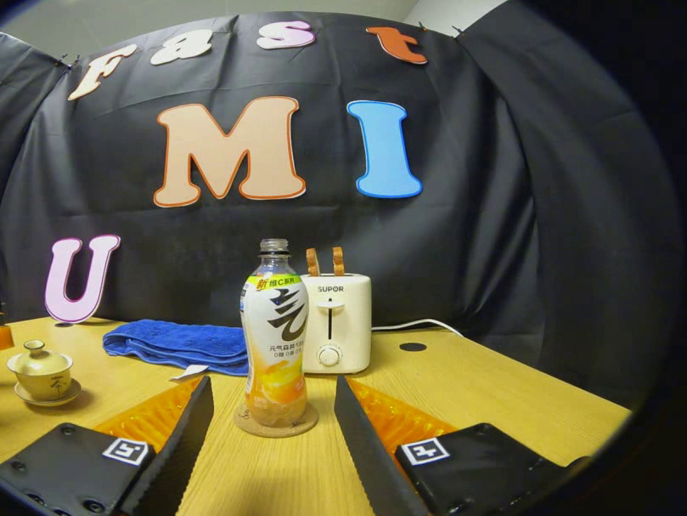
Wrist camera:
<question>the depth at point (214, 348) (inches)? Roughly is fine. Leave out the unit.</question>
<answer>15</answer>
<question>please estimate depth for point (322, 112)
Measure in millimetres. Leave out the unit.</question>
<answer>707</answer>
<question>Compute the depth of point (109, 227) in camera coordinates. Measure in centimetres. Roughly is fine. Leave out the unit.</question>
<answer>57</answer>
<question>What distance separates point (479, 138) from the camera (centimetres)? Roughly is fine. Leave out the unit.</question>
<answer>80</answer>
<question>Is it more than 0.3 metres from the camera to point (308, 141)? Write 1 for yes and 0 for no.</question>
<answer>1</answer>
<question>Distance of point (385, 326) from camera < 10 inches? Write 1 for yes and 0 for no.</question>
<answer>0</answer>
